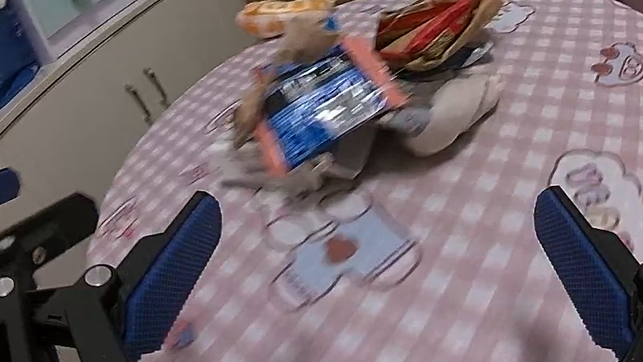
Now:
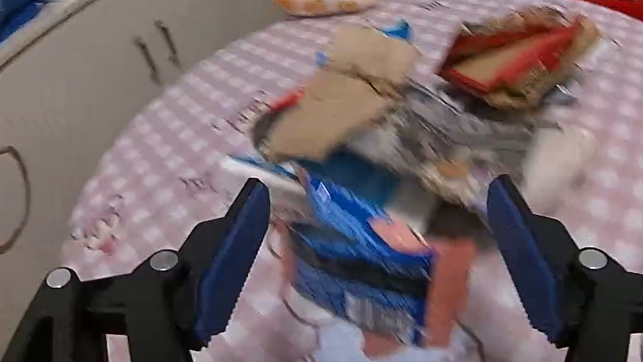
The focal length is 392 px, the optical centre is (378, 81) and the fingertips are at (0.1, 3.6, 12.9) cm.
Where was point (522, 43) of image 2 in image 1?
[433, 18]
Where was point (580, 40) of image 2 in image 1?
[483, 6]
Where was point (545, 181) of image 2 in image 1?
[447, 115]
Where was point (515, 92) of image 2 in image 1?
[432, 56]
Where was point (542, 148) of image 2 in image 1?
[446, 91]
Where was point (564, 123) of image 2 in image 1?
[478, 74]
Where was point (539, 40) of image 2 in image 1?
[446, 13]
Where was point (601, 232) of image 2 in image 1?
[512, 149]
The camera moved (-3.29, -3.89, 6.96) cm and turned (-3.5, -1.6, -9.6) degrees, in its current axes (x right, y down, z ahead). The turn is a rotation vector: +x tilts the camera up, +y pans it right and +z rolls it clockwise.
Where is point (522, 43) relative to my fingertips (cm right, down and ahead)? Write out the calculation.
Match in image 1: (433, 18)
Lens distortion: too large to triangulate
Depth ~ 25.5 cm
Right of the camera ~ 9.9 cm
Down from the camera ~ -2.6 cm
Offset = (right, down, depth) - fingertips = (9.9, -2.6, 25.5) - (0.1, 3.6, 12.9) = (9.8, -6.2, 12.6) cm
Would the fingertips close on that exact spot? no
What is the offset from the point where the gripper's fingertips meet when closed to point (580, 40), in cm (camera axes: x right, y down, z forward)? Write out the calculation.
Match in image 1: (483, 6)
Lens distortion: too large to triangulate
Depth ~ 24.9 cm
Right of the camera ~ 14.3 cm
Down from the camera ~ -2.9 cm
Offset = (right, down, depth) - fingertips = (14.3, -2.9, 24.9) - (0.1, 3.6, 12.9) = (14.2, -6.5, 12.0) cm
Would the fingertips close on that exact spot? no
